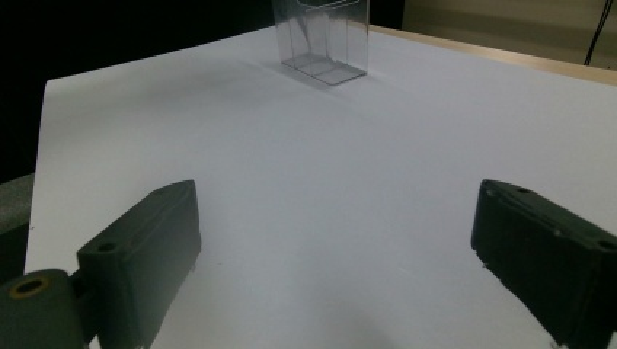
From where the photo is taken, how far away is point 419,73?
1.236 ft

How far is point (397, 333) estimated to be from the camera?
0.14m

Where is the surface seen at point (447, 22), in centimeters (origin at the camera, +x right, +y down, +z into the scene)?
(63.0, -68.5, 140.9)

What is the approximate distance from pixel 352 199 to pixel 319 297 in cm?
7.6

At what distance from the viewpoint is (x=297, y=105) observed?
1.128 ft

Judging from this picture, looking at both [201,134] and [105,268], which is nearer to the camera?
[105,268]

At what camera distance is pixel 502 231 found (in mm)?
80

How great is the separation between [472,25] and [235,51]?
1244 mm

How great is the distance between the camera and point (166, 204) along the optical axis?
0.08 metres

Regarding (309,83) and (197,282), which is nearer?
(197,282)

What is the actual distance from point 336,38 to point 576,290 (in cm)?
33.4

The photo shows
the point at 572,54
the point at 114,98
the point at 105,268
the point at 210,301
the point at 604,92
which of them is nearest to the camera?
the point at 105,268

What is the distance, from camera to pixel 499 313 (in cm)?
14.7

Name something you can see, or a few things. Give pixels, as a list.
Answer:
- clear box [325, 39]

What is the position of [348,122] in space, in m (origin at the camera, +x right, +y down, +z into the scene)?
(0.040, -0.050, 0.302)

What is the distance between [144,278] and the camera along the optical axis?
66 mm

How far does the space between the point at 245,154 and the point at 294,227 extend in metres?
0.10

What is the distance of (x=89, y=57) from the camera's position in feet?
2.86
